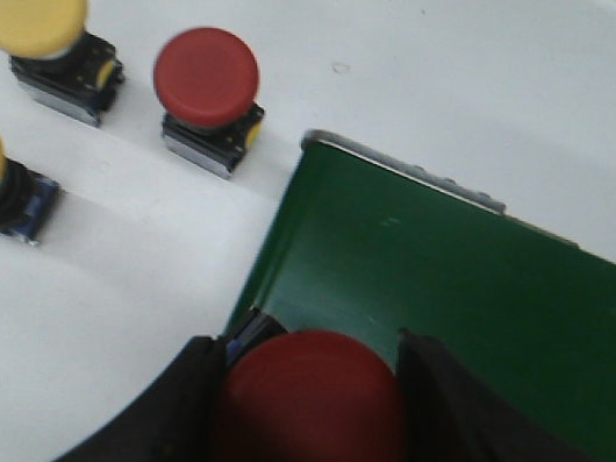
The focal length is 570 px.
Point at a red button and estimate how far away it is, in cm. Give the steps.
Location: (206, 75)
Edges: (157, 60), (255, 93)
Span in pixels = sqrt((255 - 157)^2 + (93 - 60)^2) = 103 px
Real span: about 3.7 cm
Depth = focal length * real span / span in pixels = 570 * 3.7 / 103 = 20.5 cm
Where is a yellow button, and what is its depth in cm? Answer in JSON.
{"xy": [33, 25], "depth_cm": 20.2}
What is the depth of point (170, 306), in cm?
26.3
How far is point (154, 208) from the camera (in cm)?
27.0
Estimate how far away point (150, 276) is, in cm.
26.5
